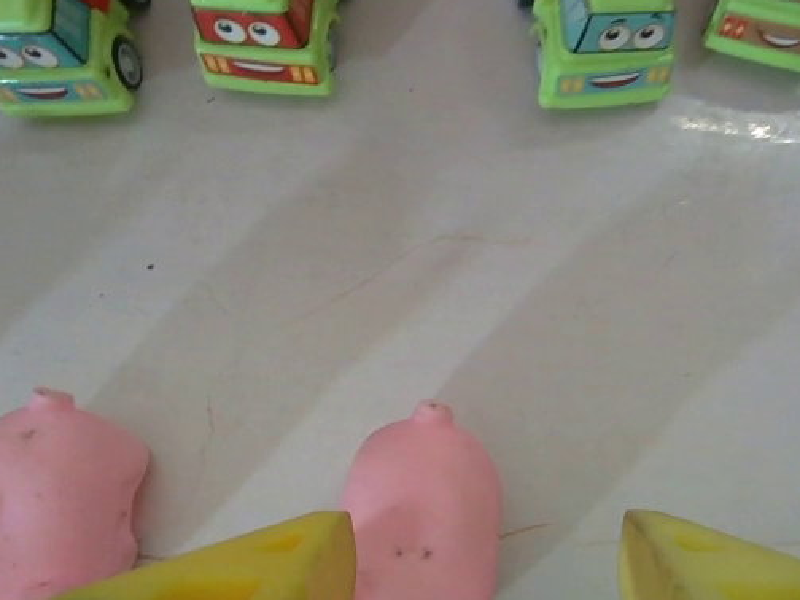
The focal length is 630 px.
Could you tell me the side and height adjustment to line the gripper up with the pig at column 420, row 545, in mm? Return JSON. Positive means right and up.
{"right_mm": -11, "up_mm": -8}
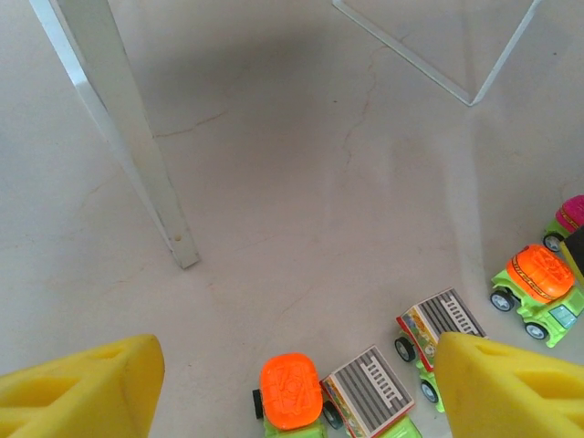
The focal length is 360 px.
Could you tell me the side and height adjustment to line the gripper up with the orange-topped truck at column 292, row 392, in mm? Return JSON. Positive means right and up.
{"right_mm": -2, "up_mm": -58}
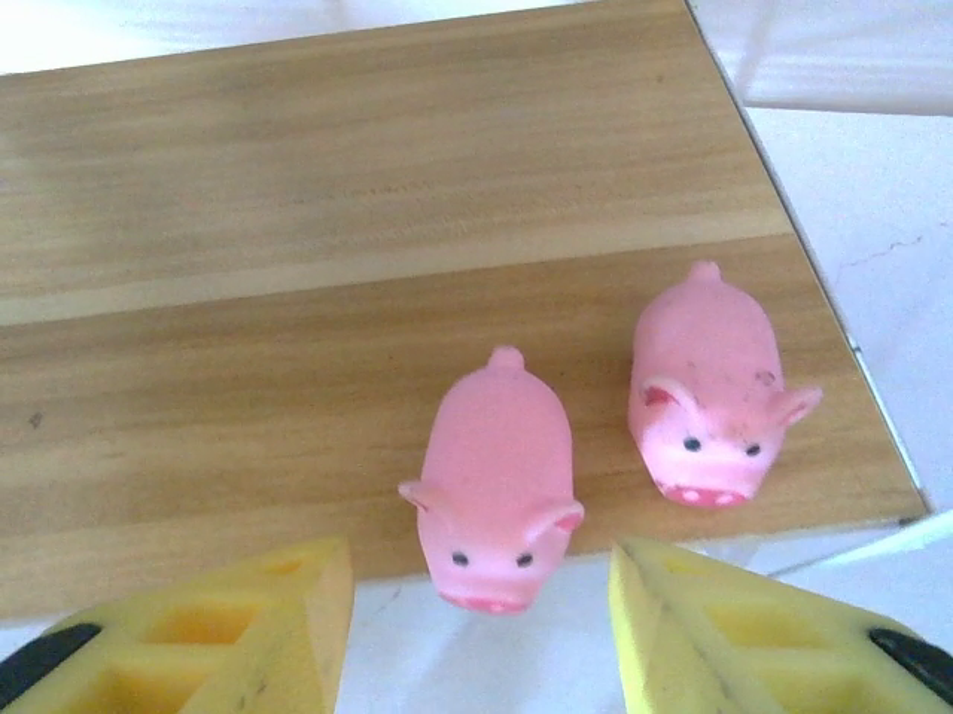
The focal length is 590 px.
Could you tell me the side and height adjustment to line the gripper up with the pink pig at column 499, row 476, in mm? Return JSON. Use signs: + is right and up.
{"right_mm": 3, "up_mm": 5}
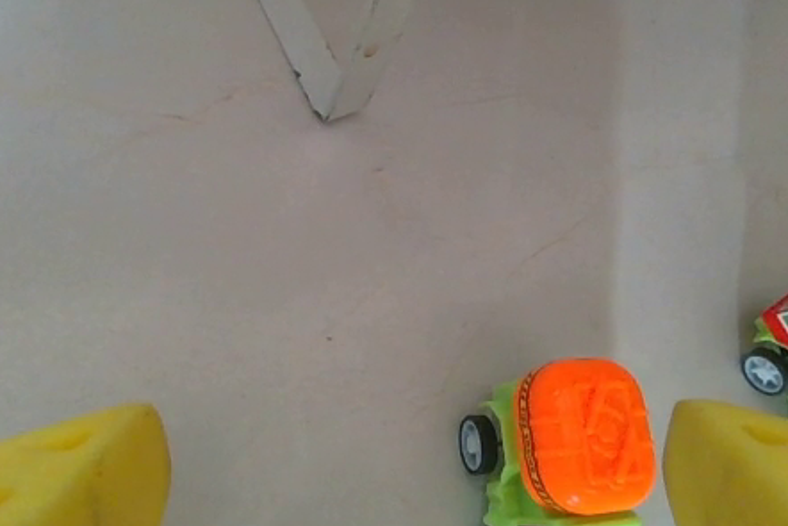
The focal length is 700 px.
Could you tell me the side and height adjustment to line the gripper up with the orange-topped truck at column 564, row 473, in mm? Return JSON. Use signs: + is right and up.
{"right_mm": 29, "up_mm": -36}
